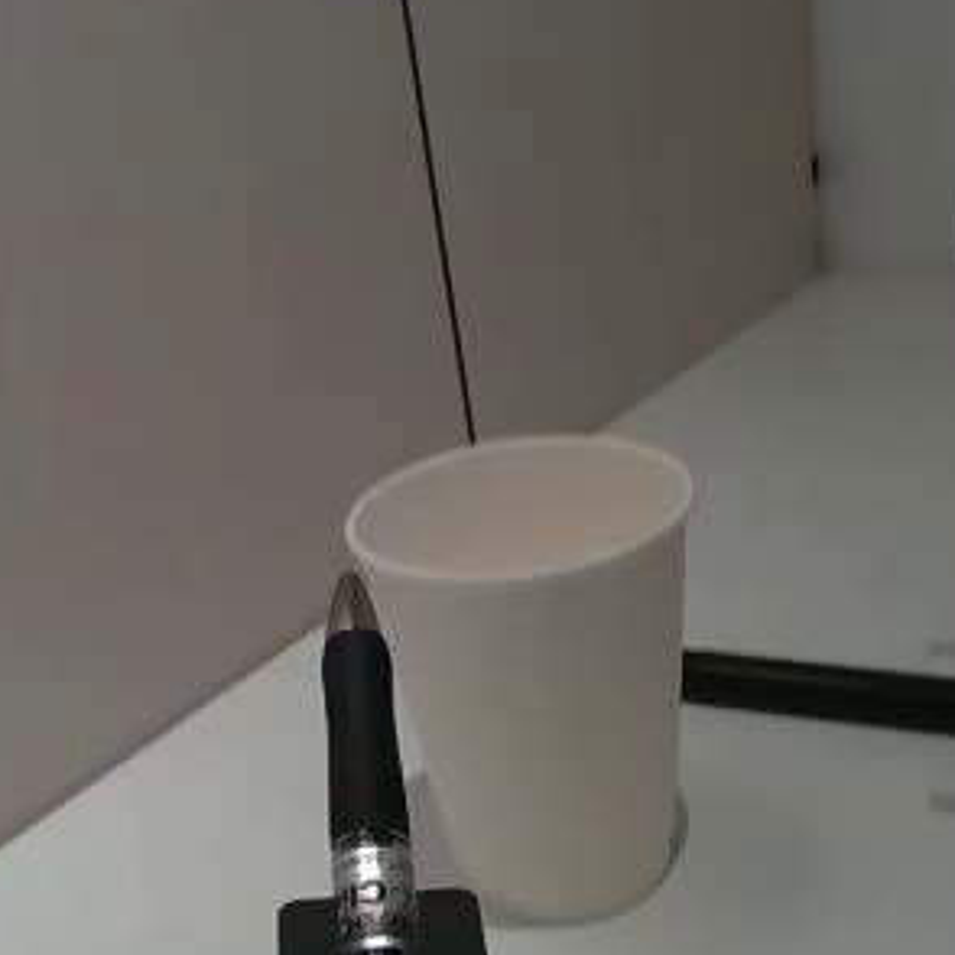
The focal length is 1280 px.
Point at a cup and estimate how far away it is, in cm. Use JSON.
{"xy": [531, 674], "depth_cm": 29.8}
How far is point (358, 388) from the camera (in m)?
0.533
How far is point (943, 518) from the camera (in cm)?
53.0
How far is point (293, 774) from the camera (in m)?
0.424
